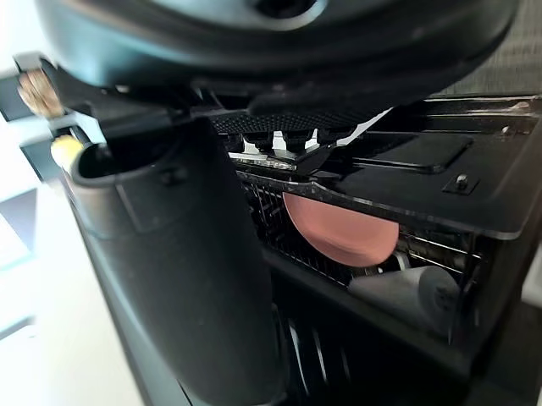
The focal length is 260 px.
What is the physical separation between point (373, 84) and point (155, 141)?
0.05 meters

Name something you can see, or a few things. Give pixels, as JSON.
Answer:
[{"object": "grey cup", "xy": [414, 301]}]

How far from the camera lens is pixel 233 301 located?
0.08 meters

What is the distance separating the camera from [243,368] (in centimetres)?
8.6

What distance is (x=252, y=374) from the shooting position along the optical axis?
0.09 metres

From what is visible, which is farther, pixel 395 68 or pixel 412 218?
pixel 412 218

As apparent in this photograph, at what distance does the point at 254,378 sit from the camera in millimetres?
90

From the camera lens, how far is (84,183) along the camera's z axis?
6.1cm

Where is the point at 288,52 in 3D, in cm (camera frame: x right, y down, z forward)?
(0.3, -2.9, 4.8)

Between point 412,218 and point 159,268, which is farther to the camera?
point 412,218

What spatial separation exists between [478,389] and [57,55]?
21.5 centimetres

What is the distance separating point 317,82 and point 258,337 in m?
0.08

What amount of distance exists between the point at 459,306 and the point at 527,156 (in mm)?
99

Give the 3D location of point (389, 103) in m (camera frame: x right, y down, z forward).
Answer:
(0.027, -0.024, 0.060)

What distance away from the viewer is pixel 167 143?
0.06m

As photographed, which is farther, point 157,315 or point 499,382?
point 499,382

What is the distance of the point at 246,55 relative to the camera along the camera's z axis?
4.8 cm

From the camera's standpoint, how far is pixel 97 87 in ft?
0.18
